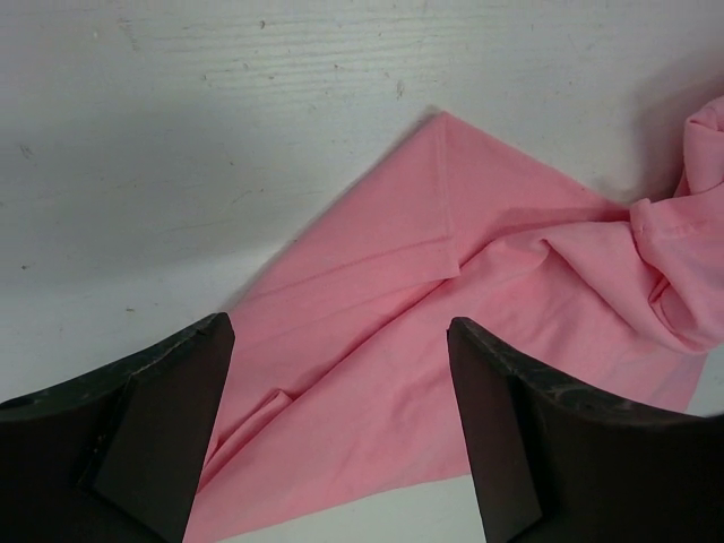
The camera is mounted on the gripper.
### I want to know the distance between the gripper fingertips and the pink cloth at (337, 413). Answer in inches. A rough figure will do. Answer in JSON.
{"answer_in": 5}

